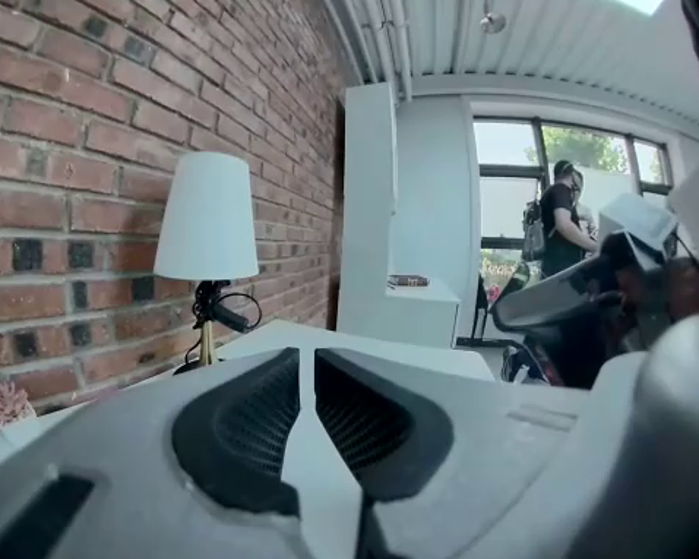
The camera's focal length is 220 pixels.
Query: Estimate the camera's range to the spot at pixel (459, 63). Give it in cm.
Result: 168.6 centimeters
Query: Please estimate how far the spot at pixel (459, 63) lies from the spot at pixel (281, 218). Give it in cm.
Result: 278.2 centimeters
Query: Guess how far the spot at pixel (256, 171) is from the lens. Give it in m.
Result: 0.519 meters
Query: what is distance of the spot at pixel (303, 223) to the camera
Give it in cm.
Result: 84.2 centimeters
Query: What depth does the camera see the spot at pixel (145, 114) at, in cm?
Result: 20.3 centimeters
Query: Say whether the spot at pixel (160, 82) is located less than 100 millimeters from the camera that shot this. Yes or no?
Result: No
